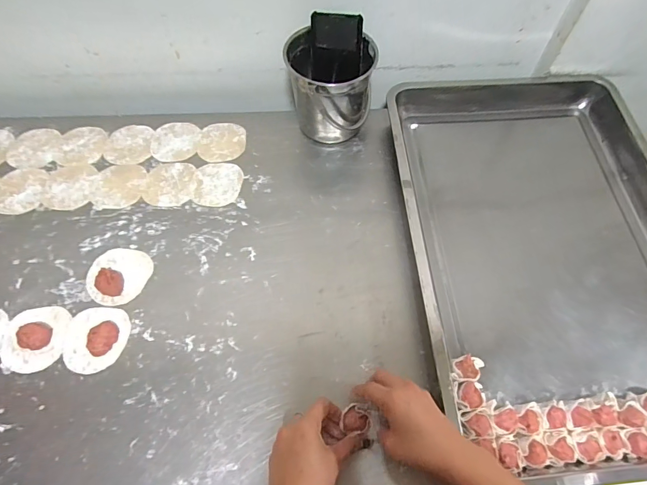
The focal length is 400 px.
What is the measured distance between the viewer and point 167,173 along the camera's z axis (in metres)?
0.638

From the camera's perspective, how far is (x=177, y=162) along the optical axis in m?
0.647

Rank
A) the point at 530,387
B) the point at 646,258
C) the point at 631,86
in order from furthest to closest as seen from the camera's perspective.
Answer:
the point at 631,86 > the point at 646,258 > the point at 530,387

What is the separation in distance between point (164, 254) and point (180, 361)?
156 mm

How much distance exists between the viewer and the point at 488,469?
33.4 centimetres

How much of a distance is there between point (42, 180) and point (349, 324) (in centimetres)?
52.2

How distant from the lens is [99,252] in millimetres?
577

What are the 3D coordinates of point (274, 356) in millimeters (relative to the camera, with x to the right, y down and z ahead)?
(-61, 144, 505)

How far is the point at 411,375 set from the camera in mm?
492

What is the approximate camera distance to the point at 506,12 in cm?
61.4

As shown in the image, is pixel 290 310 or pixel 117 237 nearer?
pixel 290 310

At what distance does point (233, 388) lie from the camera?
489mm

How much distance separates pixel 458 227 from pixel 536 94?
0.343 m

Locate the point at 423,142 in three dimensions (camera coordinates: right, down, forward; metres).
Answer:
(0.169, -0.169, 0.662)

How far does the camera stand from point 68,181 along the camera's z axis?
0.634m

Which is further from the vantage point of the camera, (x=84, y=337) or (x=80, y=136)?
(x=80, y=136)

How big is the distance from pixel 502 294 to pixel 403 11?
0.462m

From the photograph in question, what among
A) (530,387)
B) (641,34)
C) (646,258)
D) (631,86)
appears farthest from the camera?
(631,86)

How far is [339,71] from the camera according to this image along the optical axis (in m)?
0.662

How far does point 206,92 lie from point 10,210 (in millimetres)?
351

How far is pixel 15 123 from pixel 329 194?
53.7cm

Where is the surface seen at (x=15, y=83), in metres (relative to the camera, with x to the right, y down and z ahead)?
(-0.527, -0.273, 0.708)

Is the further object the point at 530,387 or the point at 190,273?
the point at 190,273
